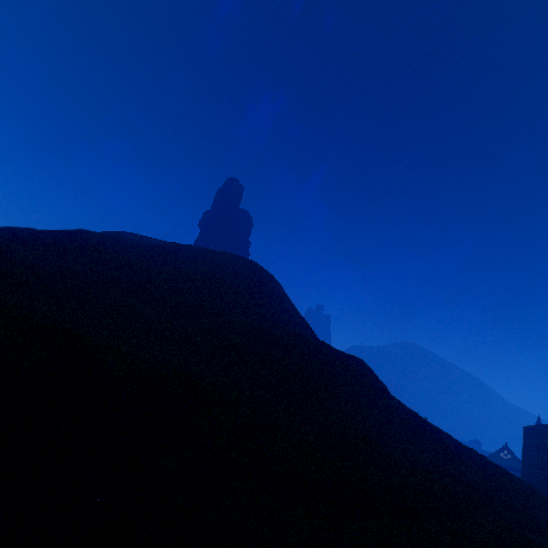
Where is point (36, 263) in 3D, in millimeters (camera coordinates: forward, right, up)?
(26079, -15420, 540)

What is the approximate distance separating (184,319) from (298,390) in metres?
10.2

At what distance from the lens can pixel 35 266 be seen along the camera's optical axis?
25285mm

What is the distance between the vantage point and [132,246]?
42634 millimetres

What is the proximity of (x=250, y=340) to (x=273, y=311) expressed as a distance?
13621 millimetres

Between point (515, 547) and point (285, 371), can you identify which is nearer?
point (515, 547)

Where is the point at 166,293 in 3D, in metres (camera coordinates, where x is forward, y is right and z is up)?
(31.28, -8.61, -1.69)

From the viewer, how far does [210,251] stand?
52584 millimetres

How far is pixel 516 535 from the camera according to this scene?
18683 mm

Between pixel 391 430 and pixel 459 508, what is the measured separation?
37.2ft

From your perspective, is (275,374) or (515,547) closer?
(515,547)

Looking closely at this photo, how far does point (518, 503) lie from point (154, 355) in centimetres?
2848

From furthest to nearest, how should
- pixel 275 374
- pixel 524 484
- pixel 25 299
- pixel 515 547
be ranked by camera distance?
1. pixel 524 484
2. pixel 275 374
3. pixel 25 299
4. pixel 515 547

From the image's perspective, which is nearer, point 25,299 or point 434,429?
point 25,299

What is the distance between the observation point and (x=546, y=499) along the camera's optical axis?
2903 cm

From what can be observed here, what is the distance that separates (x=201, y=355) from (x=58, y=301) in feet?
28.4

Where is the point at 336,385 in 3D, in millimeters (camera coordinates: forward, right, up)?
(26206, 4444, -7934)

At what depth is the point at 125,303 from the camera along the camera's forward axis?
27100mm

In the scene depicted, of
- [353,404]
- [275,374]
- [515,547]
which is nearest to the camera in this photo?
[515,547]

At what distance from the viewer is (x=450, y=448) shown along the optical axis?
3218 cm

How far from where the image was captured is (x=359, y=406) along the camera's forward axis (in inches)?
1052

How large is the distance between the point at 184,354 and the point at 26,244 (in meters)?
18.5

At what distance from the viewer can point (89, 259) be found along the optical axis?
33.2 metres
